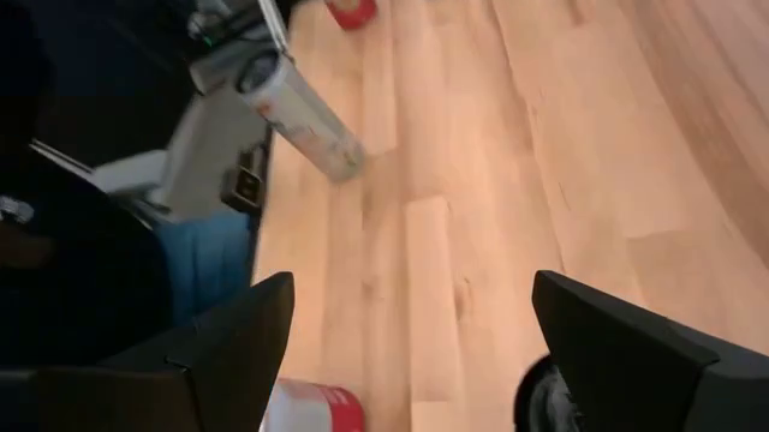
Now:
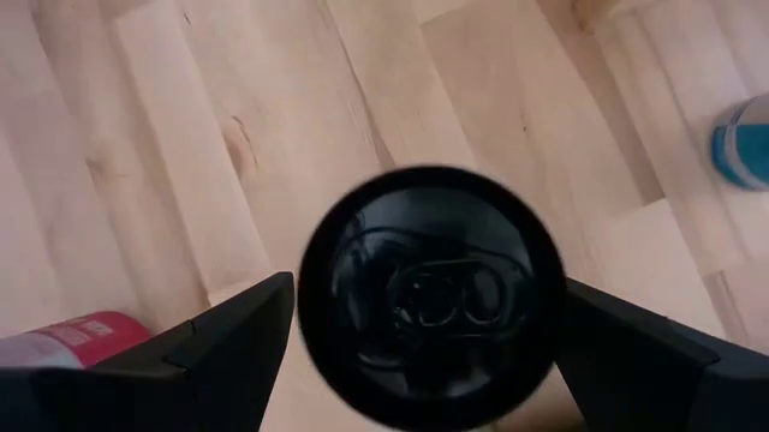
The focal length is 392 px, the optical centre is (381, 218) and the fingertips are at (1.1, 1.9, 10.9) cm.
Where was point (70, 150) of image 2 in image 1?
[355, 274]
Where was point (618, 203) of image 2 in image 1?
out of view
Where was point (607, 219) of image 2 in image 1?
out of view
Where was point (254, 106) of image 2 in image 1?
[481, 274]
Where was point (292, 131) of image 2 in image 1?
[504, 297]
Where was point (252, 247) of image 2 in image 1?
[453, 375]
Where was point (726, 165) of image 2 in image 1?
out of view
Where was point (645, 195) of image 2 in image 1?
out of view
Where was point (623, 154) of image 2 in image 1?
out of view
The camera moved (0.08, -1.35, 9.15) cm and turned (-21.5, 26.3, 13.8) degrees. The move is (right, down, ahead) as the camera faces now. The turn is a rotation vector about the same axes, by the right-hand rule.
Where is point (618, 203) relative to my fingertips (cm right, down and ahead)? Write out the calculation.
Same point in image 1: out of view, so can't triangulate
Depth ~ 22.5 cm
Right of the camera = (x - centre x) * depth / focal length = (618 - 381) * 22.5 / 392 = 13.6 cm
Down from the camera = (y - centre y) * depth / focal length = (203 - 218) * 22.5 / 392 = -0.9 cm
From the fingertips = (right, down, depth) - fingertips = (13.6, -0.9, 22.5) - (1.1, 1.9, 10.9) = (12.5, -2.8, 11.6) cm
Between the fingers? no
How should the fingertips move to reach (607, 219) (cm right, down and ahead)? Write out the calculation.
Same point in image 1: out of view, so can't triangulate
Depth ~ 22.5 cm
Right of the camera = (x - centre x) * depth / focal length = (607 - 381) * 22.5 / 392 = 13.0 cm
Down from the camera = (y - centre y) * depth / focal length = (219 - 218) * 22.5 / 392 = 0.1 cm
From the fingertips = (right, down, depth) - fingertips = (13.0, 0.1, 22.5) - (1.1, 1.9, 10.9) = (11.9, -1.8, 11.6) cm
Between the fingers? no
